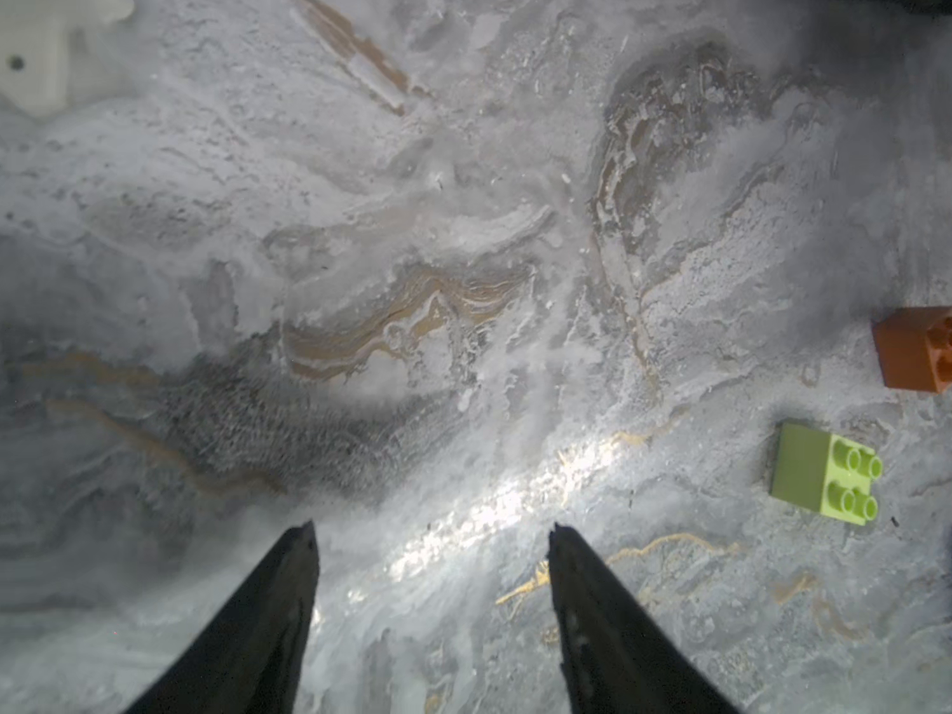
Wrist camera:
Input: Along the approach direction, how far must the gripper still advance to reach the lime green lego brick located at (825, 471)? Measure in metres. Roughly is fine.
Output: 0.07
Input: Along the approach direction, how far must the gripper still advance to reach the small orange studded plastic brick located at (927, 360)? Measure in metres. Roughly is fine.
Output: 0.11
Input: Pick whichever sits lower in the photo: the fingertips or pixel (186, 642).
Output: pixel (186, 642)
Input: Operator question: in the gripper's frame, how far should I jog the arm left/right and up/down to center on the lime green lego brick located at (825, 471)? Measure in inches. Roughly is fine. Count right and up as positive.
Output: [6, -2]
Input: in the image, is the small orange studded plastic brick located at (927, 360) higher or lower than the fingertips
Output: higher
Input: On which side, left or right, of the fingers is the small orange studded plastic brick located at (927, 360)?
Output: right
